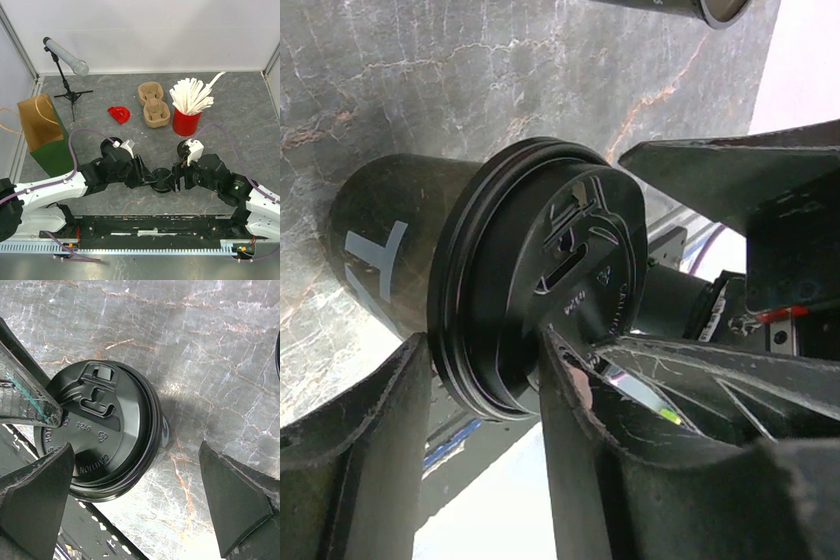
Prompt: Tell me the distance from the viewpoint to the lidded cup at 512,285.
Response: Approximately 5.1 in

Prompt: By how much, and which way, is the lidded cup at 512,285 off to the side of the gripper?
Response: 0.3 in right

